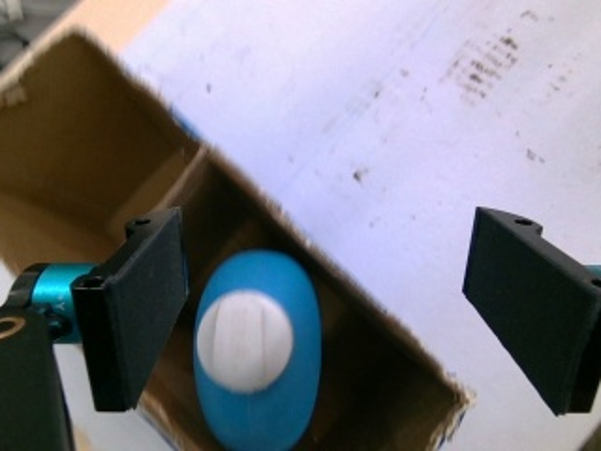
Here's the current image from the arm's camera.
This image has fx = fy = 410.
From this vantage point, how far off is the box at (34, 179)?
about 24.3 centimeters

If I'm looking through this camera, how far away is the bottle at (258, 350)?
about 13.0 centimeters

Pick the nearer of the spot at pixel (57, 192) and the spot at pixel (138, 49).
the spot at pixel (57, 192)

